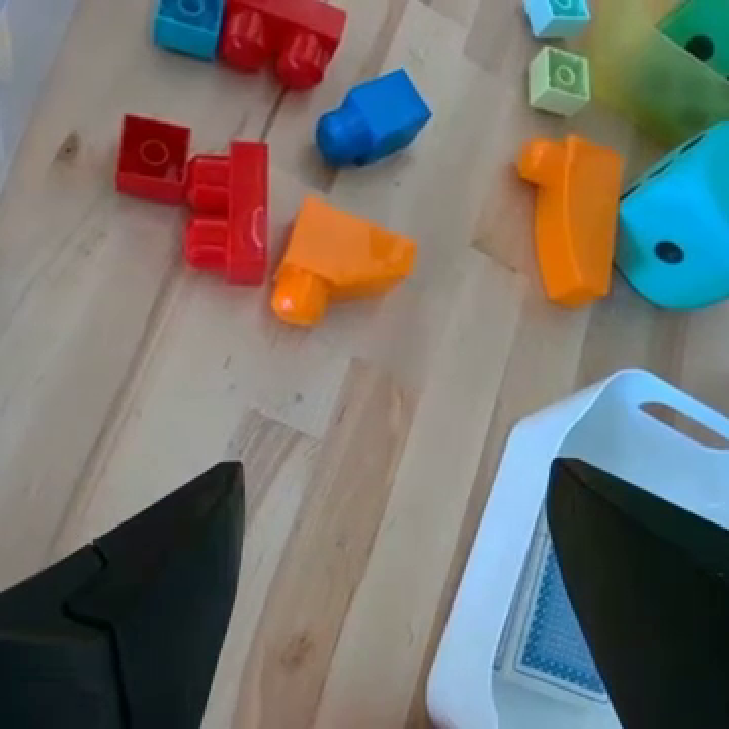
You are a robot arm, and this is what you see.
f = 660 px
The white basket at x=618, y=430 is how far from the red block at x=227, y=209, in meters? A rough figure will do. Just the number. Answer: 0.24
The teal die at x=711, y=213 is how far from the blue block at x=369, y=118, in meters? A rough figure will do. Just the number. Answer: 0.19
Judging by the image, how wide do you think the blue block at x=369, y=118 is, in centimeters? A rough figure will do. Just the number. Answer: 4
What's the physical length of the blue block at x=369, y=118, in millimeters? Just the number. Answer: 64
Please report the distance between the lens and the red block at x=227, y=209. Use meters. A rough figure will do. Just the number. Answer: 0.32
